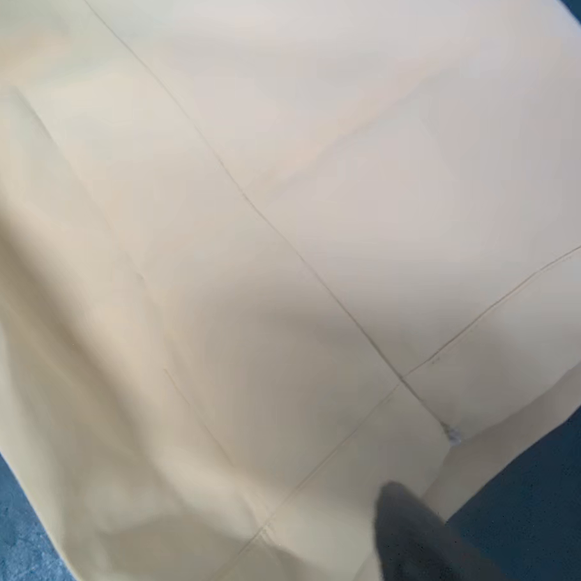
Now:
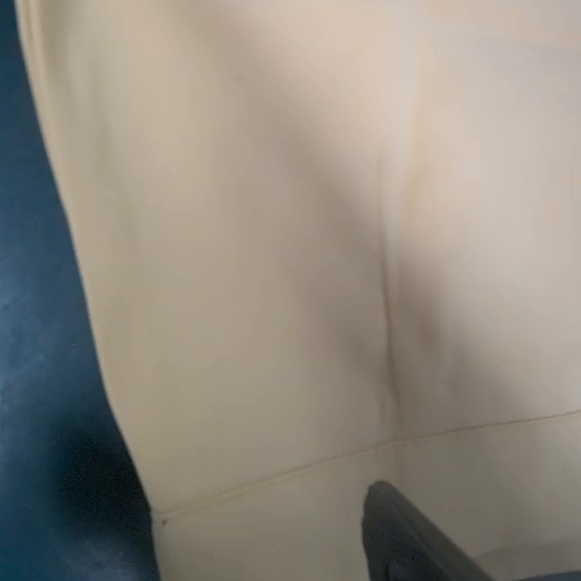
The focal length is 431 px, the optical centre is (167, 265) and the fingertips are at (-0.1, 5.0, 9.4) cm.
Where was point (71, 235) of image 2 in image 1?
[23, 483]
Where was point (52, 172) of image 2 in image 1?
[1, 455]
